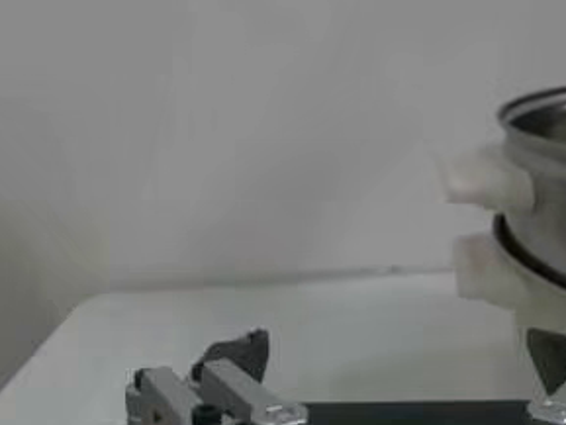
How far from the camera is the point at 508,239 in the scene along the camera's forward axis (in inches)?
14.27

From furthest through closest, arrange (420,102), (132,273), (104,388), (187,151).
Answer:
1. (132,273)
2. (187,151)
3. (420,102)
4. (104,388)

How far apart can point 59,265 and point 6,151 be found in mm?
140

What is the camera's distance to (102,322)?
2.348ft

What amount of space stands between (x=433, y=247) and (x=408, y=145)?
0.120 meters

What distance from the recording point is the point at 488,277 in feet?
1.187

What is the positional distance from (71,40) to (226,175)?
0.692 ft

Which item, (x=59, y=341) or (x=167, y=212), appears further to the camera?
(x=167, y=212)

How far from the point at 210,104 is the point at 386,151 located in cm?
19.4

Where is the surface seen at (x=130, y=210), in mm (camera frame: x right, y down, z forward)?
(-168, -3, 749)

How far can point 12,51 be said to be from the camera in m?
0.708

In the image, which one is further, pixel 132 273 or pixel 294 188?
pixel 132 273

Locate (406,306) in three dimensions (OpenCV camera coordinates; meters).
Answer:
(0.126, 0.095, 0.646)

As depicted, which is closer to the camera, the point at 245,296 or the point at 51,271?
the point at 245,296

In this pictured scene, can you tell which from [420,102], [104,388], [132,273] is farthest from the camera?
[132,273]

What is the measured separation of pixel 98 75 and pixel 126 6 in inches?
3.08

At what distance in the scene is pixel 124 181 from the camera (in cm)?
73.8

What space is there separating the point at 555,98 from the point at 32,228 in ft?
1.922

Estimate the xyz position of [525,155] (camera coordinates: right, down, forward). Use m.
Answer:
(0.128, -0.030, 0.328)

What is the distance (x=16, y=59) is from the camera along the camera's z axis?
27.94 inches

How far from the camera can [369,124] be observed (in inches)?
26.85

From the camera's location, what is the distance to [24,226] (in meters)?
0.771

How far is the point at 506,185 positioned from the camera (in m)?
0.335
